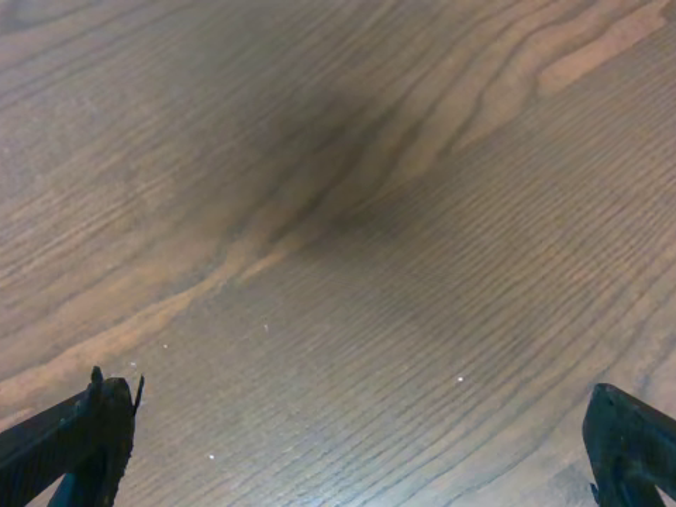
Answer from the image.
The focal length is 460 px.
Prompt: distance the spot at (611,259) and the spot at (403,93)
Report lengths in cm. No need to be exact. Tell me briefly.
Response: Around 16 cm, point to point.

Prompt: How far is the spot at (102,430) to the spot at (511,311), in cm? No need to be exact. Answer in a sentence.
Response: They're about 22 cm apart.

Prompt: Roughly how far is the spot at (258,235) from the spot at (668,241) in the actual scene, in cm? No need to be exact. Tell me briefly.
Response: Around 24 cm, point to point.

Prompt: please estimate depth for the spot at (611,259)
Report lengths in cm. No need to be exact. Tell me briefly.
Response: Close to 26 cm.

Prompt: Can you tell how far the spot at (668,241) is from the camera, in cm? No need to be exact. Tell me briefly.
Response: About 26 cm from the camera.

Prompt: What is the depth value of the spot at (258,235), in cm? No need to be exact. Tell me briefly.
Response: Roughly 28 cm from the viewpoint.

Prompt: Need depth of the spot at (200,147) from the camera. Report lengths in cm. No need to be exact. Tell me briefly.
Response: 30 cm, roughly.

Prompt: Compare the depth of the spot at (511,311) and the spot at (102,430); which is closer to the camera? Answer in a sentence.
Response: The spot at (102,430) is nearer the lens.

